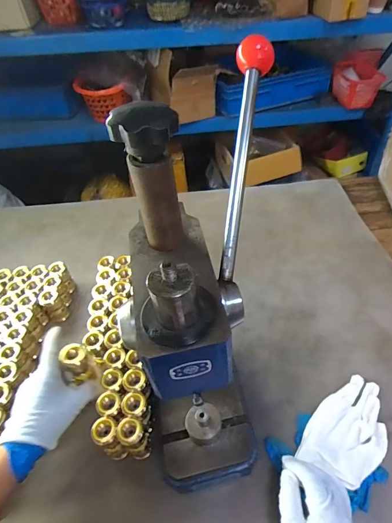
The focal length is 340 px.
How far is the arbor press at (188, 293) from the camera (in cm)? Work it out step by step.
Opposite edges: (239, 45), (219, 482)
Physical span ≈ 48.0 cm
Apparent span = √((239 - 219)² + (482 - 45)²) = 437 px
Depth = focal length · physical span / apparent span = 340 · 48.0 / 437 = 37.3 cm
